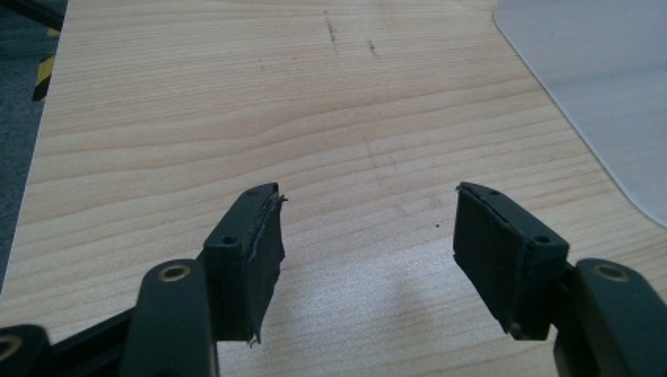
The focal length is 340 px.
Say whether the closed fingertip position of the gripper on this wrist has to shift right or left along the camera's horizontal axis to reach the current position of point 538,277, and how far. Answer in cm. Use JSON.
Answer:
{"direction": "right", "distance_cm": 3.3}

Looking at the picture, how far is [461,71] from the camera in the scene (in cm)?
18.8

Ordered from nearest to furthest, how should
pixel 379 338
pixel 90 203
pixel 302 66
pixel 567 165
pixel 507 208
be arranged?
1. pixel 507 208
2. pixel 379 338
3. pixel 90 203
4. pixel 567 165
5. pixel 302 66

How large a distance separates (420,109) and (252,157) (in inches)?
3.41

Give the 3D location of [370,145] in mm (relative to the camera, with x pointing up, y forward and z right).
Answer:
(20, 159, 17)

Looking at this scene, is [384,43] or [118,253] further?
[384,43]

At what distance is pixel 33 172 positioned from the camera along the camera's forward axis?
0.142 metres

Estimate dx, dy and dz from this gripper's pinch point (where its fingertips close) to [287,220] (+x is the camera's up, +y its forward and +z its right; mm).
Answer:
(-5, 25, -28)

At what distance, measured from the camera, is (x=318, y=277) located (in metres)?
0.127

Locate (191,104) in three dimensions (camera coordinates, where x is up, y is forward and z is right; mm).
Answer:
(41, 167, -70)

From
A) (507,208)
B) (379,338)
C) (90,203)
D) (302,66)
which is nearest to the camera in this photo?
(507,208)

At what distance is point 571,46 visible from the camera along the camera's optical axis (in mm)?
202

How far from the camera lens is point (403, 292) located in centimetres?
12.6

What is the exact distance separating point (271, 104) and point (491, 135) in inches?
4.29

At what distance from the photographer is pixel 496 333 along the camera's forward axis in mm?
119

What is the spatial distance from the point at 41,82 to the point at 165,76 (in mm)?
1102

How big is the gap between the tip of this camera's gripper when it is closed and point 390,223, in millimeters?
30

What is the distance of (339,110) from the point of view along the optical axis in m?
0.169

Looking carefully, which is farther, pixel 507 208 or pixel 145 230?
pixel 145 230

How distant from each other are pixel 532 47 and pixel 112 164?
0.759 ft

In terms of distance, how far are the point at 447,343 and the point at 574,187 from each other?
0.094 m

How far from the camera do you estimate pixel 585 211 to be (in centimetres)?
14.6

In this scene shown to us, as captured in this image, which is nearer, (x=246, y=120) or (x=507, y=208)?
(x=507, y=208)

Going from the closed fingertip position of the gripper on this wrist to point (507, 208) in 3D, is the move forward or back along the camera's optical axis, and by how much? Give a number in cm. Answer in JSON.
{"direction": "back", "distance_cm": 3.2}

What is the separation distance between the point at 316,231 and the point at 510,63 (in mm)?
150

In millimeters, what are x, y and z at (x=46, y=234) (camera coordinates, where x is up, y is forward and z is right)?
(-18, 130, -110)

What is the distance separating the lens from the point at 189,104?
16.7cm
